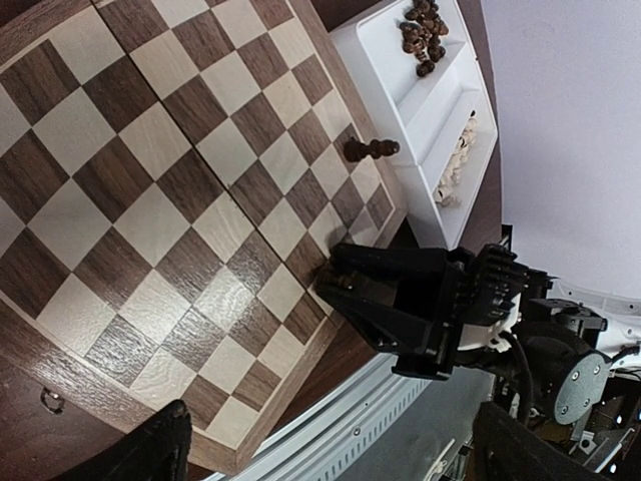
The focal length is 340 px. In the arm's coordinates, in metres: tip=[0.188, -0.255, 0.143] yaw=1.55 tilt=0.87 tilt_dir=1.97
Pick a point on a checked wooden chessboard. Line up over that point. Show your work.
Checked wooden chessboard: at (181, 189)
Spot straight below the gripper: (183, 331)
Error right in the picture ~ 0.002 m
Error up in the picture ~ 0.076 m
Picture right, in the arm's axes = (cos(yaw), sin(yaw)) = (cos(1.55), sin(1.55)) = (0.021, 1.000)
Picture up, in the arm's axes = (-sin(yaw), cos(yaw)) = (-1.000, 0.021)
Move = error right * picture right + error up * picture up = 0.002 * (0.021, 1.000) + 0.076 * (-1.000, 0.021) = (-0.076, 0.004) m
Goal = tip + move = (0.188, -0.255) + (-0.076, 0.004) = (0.112, -0.251) m
Length of the move = sqrt((-0.076)**2 + 0.004**2) = 0.076 m
Lined up already (within 0.02 m)? 0.076 >= 0.02, so no
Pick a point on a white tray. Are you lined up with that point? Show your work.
White tray: at (446, 99)
Spot straight below the gripper: (183, 331)
Error right in the picture ~ 0.365 m
Error up in the picture ~ 0.227 m
Picture right, in the arm's axes = (cos(yaw), sin(yaw)) = (cos(1.55), sin(1.55)) = (0.021, 1.000)
Picture up, in the arm's axes = (-sin(yaw), cos(yaw)) = (-1.000, 0.021)
Move = error right * picture right + error up * picture up = 0.365 * (0.021, 1.000) + 0.227 * (-1.000, 0.021) = (-0.219, 0.370) m
Goal = tip + move = (0.188, -0.255) + (-0.219, 0.370) = (-0.031, 0.115) m
Length of the move = sqrt((-0.219)**2 + 0.370**2) = 0.430 m
Lined up (within 0.02 m)? 0.430 >= 0.02, so no
